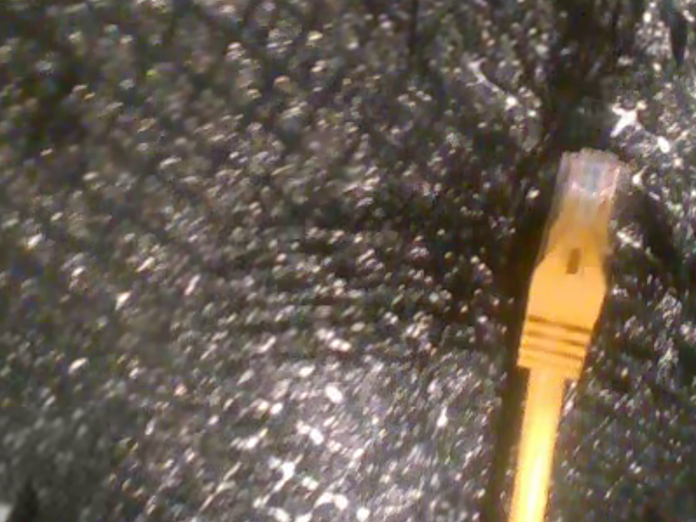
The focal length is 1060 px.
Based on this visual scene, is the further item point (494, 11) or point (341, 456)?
point (341, 456)

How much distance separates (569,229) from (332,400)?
5.7 centimetres

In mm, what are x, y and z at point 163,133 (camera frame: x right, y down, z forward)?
(-32, -22, 183)

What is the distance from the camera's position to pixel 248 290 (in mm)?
194

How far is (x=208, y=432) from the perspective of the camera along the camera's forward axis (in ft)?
0.67

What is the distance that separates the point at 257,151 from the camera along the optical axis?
18.5 cm

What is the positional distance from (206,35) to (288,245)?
0.04 meters

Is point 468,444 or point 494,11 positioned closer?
point 494,11

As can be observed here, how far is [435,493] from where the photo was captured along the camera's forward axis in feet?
0.69

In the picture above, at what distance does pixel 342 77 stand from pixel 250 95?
0.02 meters

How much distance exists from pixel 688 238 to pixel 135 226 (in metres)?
0.10

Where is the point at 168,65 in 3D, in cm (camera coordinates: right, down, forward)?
(-3.0, -3.3, 17.9)

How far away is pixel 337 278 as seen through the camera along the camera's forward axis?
194mm

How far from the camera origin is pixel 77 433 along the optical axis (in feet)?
0.66

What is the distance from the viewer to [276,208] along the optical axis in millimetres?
189

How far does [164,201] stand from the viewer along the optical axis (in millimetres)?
187
